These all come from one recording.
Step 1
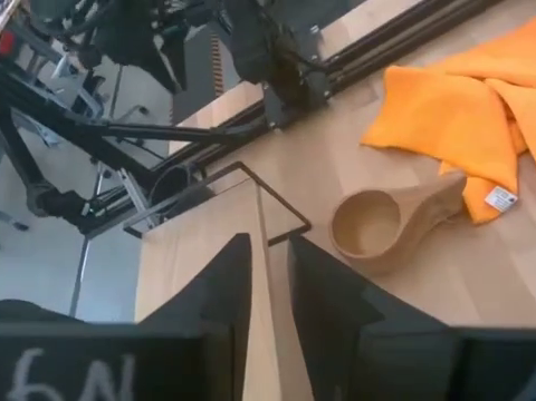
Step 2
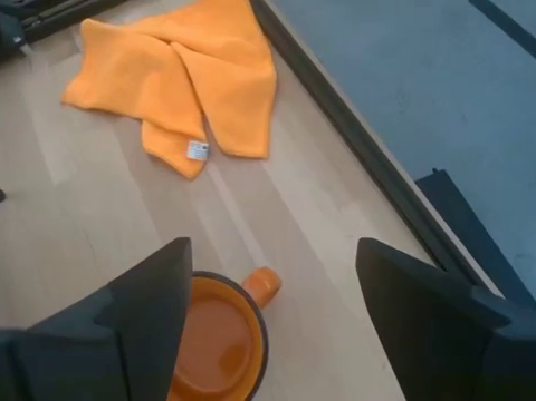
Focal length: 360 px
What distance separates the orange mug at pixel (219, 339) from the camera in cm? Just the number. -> 34.3
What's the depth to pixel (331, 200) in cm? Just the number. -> 40.9
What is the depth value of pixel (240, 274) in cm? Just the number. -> 38.0
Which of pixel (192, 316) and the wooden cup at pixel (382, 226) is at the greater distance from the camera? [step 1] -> wooden cup at pixel (382, 226)
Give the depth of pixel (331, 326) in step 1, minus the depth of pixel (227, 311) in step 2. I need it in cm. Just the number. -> -27.7
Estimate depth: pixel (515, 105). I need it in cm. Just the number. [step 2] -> 141.0
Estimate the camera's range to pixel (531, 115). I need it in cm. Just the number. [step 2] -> 139.4
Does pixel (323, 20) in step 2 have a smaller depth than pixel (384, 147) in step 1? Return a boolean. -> False
